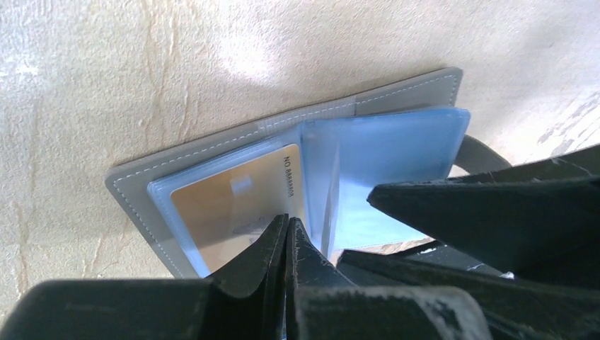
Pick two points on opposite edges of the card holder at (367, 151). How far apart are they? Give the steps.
Actual size: about 13.3 cm
Edges: (161, 213), (450, 167)
Size in pixels = sqrt((450 - 161)^2 + (213 - 167)^2) = 293 px
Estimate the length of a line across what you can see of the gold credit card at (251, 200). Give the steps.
Actual size: about 5.5 cm
Edges: (189, 233), (301, 174)
Size in pixels = sqrt((301 - 189)^2 + (233 - 174)^2) = 127 px
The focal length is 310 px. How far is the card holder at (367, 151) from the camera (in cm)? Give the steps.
Distance = focal length * actual size / size in pixels = 310 * 13.3 / 293 = 14.1 cm
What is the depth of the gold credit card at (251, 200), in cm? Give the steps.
Distance = focal length * actual size / size in pixels = 310 * 5.5 / 127 = 13.4 cm
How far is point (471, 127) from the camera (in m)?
0.19
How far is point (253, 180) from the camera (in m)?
0.13
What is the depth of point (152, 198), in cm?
11.6
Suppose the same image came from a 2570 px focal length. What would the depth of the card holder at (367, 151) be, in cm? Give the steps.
Distance = focal length * actual size / size in pixels = 2570 * 13.3 / 293 = 116.7 cm
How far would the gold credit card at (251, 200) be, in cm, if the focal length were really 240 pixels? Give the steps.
Distance = focal length * actual size / size in pixels = 240 * 5.5 / 127 = 10.4 cm
